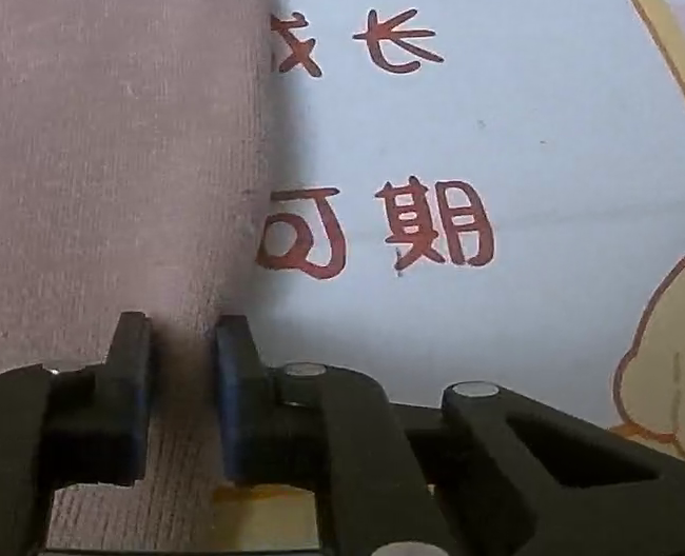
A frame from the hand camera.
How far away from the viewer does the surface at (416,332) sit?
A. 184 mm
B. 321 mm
A
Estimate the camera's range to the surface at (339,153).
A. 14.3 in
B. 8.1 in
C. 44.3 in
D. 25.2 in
B
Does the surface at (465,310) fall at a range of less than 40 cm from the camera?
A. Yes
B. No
A
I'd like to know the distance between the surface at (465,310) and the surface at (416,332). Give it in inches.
0.5 in
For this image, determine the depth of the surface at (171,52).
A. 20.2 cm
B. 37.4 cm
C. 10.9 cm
A
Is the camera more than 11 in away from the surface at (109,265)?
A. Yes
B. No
B
